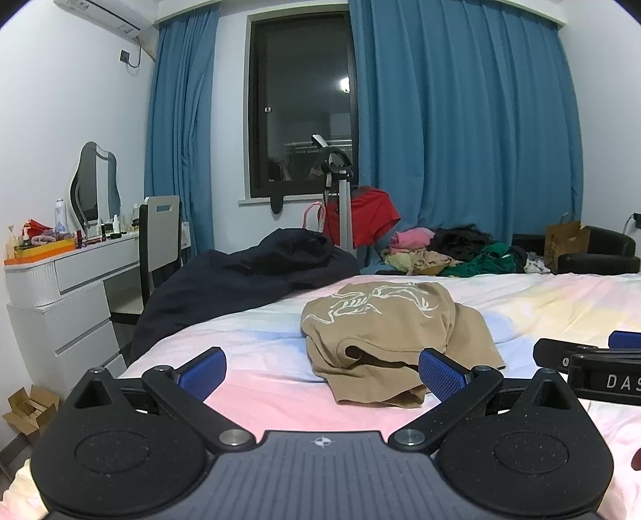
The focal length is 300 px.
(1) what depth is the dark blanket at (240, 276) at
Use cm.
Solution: It's 62.7 centimetres away.
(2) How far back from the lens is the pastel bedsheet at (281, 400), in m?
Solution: Around 0.351 metres.
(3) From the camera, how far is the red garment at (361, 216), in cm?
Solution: Its depth is about 140.8 centimetres.
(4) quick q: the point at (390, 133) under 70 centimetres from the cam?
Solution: no
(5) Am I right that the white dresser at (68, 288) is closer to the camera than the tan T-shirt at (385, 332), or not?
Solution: no
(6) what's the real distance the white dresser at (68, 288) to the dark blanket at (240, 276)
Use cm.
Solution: 80.6 centimetres or so.
